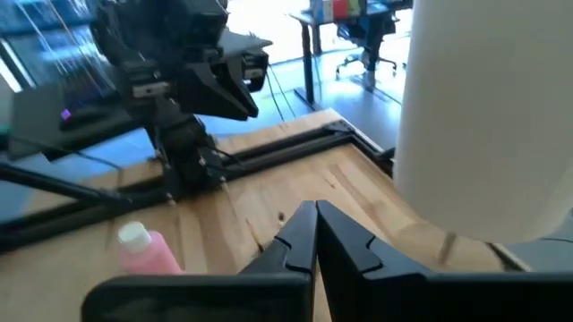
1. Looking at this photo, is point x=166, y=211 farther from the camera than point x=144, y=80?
Yes
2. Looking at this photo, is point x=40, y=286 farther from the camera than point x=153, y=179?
No
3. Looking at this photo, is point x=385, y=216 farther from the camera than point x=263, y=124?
No
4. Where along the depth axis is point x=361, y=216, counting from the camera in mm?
502 mm
